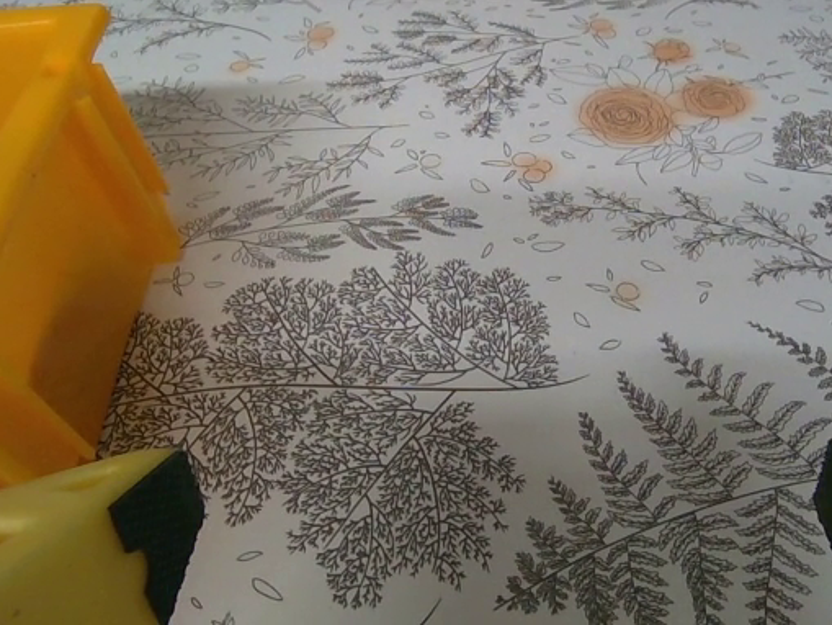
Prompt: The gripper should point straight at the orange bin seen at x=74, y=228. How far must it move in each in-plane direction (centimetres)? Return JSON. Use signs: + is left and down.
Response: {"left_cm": 11.3, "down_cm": -0.2}

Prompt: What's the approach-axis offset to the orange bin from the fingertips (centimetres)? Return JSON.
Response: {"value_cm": 8.3}

